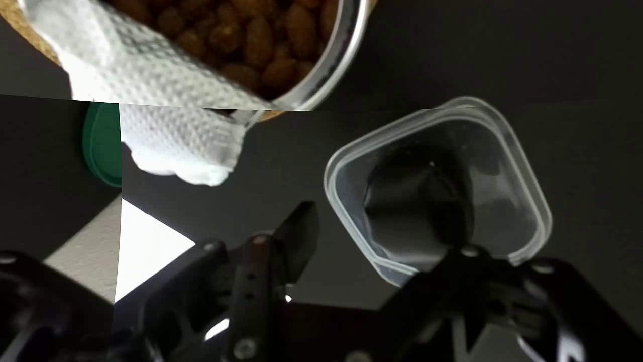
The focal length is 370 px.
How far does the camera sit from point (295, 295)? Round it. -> 0.12 m.
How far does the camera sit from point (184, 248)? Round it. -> 0.23 m.
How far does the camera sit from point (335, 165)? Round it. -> 0.21 m.
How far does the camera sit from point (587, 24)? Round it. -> 0.18 m.
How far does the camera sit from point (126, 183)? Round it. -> 0.21 m.
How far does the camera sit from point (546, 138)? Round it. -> 0.20 m.
